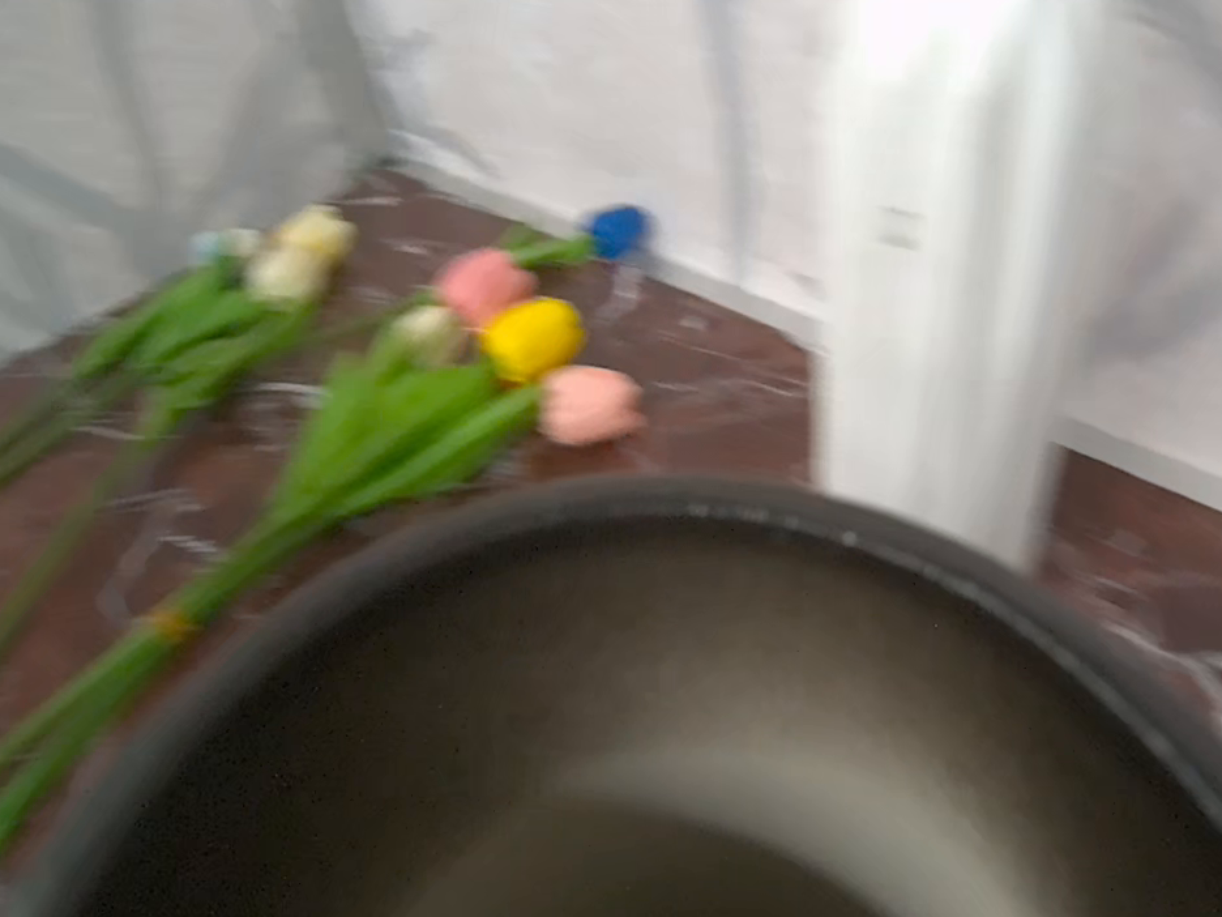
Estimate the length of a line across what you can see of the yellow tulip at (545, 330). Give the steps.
True size: about 4.7 cm
Opposite edges: (491, 361), (577, 313)
Size in the image = sqrt((577 - 491)^2 + (361 - 313)^2) = 98 px
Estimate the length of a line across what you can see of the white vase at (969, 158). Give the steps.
True size: about 7.1 cm
Opposite edges: (824, 134), (1093, 180)
Size in the image = sqrt((1093 - 824)^2 + (180 - 134)^2) = 273 px
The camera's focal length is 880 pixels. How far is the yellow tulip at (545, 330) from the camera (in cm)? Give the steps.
Depth = focal length * true size / size in the image = 880 * 4.7 / 98 = 42.2 cm
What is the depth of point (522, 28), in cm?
57.7
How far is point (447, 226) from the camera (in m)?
0.630
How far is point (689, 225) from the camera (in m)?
0.569
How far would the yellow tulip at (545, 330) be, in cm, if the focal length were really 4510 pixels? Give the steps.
Depth = focal length * true size / size in the image = 4510 * 4.7 / 98 = 216.3 cm
